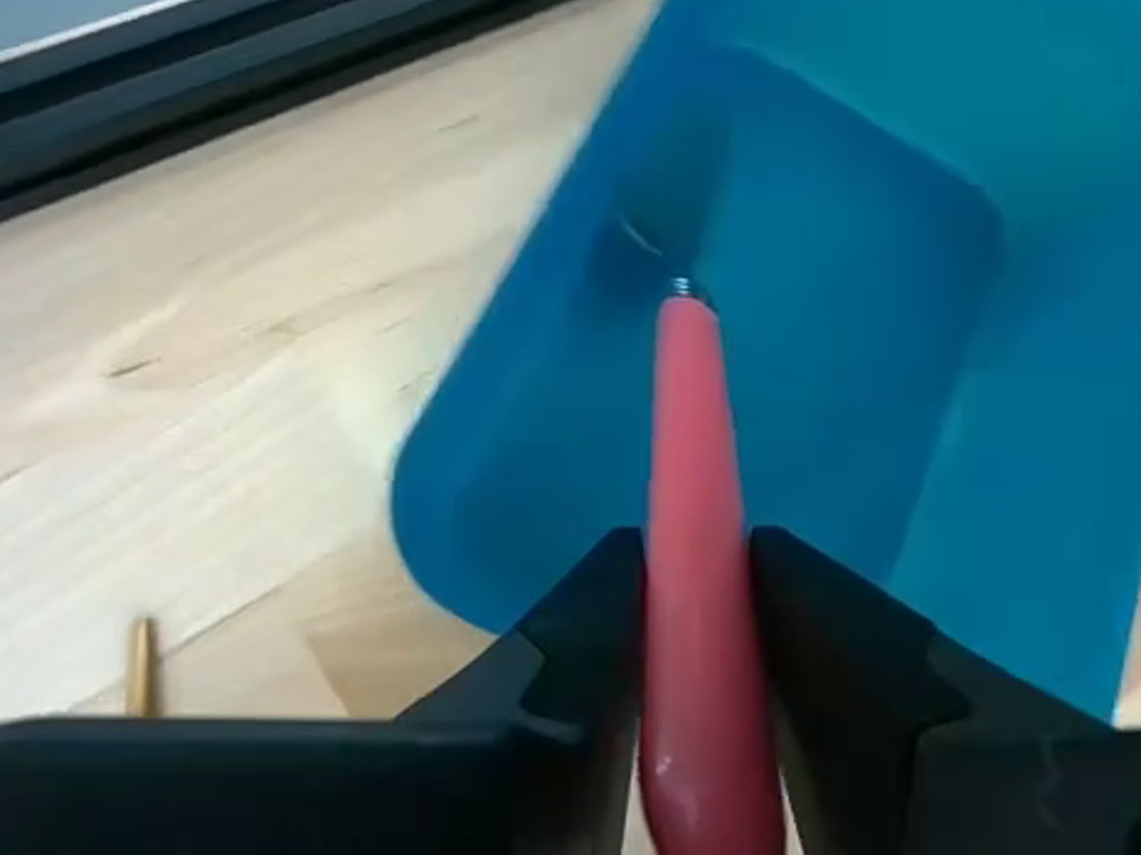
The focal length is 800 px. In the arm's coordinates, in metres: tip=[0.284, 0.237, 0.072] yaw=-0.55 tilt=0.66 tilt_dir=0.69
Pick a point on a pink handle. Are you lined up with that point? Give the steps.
Pink handle: pixel (706, 755)
Where the gripper would land, going straight down: (692, 558)
Error right in the picture ≈ -0.008 m
Error up in the picture ≈ -0.021 m
Picture right, in the arm's axes = (cos(yaw), sin(yaw)) = (cos(-0.55), sin(-0.55)) = (0.853, -0.523)
Picture up, in the arm's axes = (-sin(yaw), cos(yaw)) = (0.523, 0.853)
Move = error right × picture right + error up × picture up = -0.008 × (0.853, -0.523) + (-0.021) × (0.523, 0.853) = (-0.018, -0.014) m
New position = tip + move = (0.284, 0.237) + (-0.018, -0.014) = (0.266, 0.223) m
Distance to move = √((-0.018)² + (-0.014)²) = 0.023 m
Lined up (within 0.02 m)? 0.023 ≥ 0.02, so no
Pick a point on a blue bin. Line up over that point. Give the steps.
Blue bin: pixel (986, 117)
Where the gripper would land, going straight down: (692, 558)
Error right in the picture ≈ 0.108 m
Error up in the picture ≈ 0.127 m
Picture right, in the arm's axes = (cos(yaw), sin(yaw)) = (cos(-0.55), sin(-0.55)) = (0.853, -0.523)
Picture up, in the arm's axes = (-sin(yaw), cos(yaw)) = (0.523, 0.853)
Move = error right × picture right + error up × picture up = 0.108 × (0.853, -0.523) + 0.127 × (0.523, 0.853) = (0.159, 0.052) m
New position = tip + move = (0.284, 0.237) + (0.159, 0.052) = (0.443, 0.289) m
Distance to move = √(0.159² + 0.052²) = 0.167 m
Lined up before the move (within 0.02 m)? 0.167 ≥ 0.02, so no
